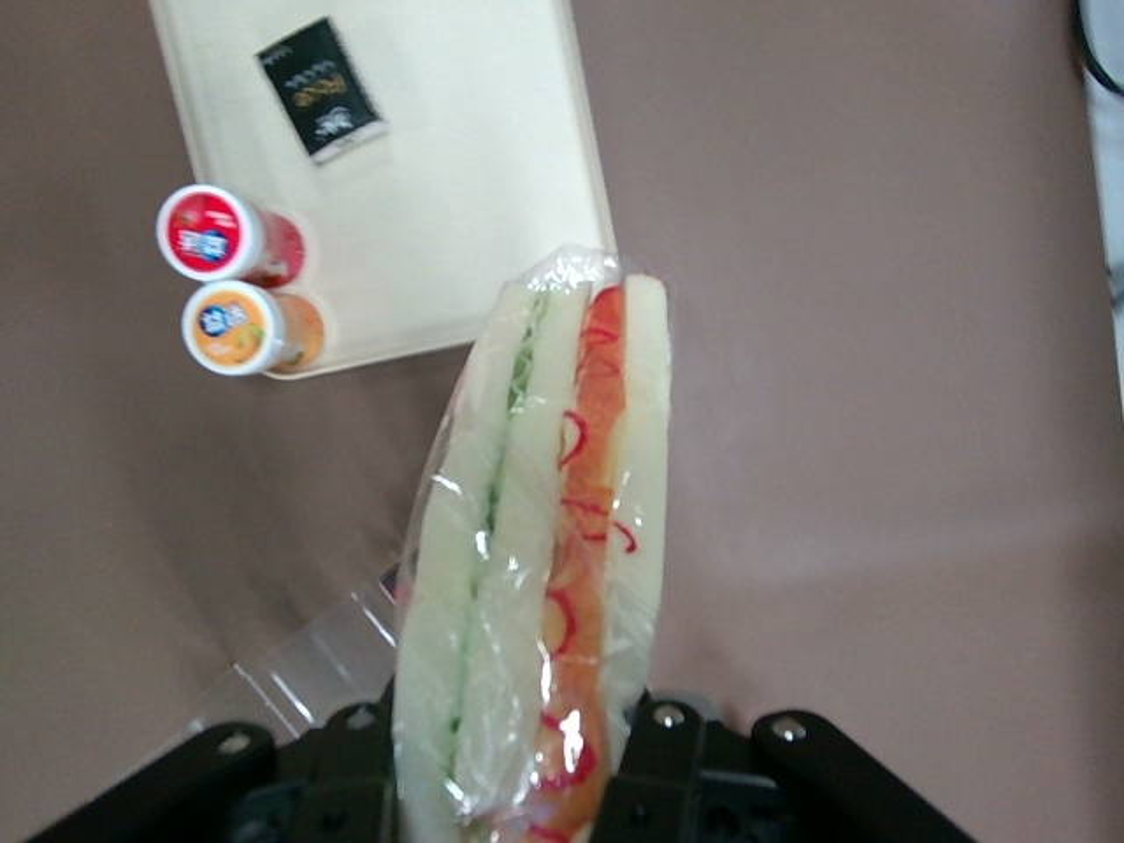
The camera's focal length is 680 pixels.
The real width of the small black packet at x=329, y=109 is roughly 4.9 centimeters.
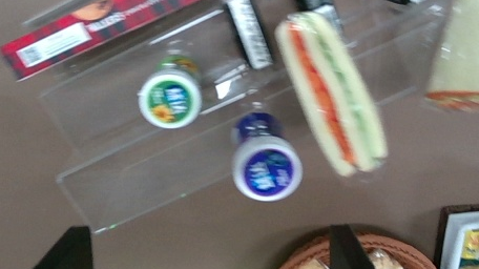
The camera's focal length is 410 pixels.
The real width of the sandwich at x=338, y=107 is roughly 5.4 centimeters.
